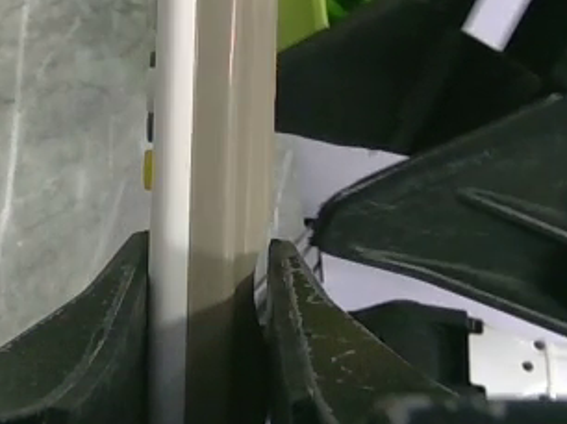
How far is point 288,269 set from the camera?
0.122 m

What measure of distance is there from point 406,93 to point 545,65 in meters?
0.046

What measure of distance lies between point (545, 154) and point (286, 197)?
0.509 m

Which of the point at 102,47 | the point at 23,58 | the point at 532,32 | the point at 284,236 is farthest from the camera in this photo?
the point at 284,236

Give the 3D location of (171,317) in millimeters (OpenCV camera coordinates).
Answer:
(-18, 16, 113)

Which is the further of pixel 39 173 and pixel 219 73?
pixel 39 173

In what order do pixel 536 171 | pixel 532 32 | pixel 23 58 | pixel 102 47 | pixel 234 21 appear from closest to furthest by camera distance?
1. pixel 234 21
2. pixel 536 171
3. pixel 532 32
4. pixel 23 58
5. pixel 102 47

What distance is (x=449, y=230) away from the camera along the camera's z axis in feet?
0.572

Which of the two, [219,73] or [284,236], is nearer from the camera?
[219,73]

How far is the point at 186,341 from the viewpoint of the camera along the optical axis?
114 millimetres

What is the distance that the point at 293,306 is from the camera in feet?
0.345

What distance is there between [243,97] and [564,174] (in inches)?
3.87

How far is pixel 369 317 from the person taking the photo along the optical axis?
475 millimetres

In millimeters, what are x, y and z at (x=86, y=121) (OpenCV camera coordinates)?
(-88, -40, 317)

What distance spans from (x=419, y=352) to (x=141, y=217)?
198 mm

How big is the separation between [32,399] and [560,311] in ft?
0.501

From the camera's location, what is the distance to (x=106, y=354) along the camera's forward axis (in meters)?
0.087

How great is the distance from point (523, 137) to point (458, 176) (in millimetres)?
17

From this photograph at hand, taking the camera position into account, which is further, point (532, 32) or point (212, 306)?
point (532, 32)

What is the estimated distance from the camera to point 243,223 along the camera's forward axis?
11.6 centimetres

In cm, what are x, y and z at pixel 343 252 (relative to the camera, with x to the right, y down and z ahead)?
(1.4, 0.9, 16.8)

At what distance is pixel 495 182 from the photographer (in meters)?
0.171

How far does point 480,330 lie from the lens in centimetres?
47.1
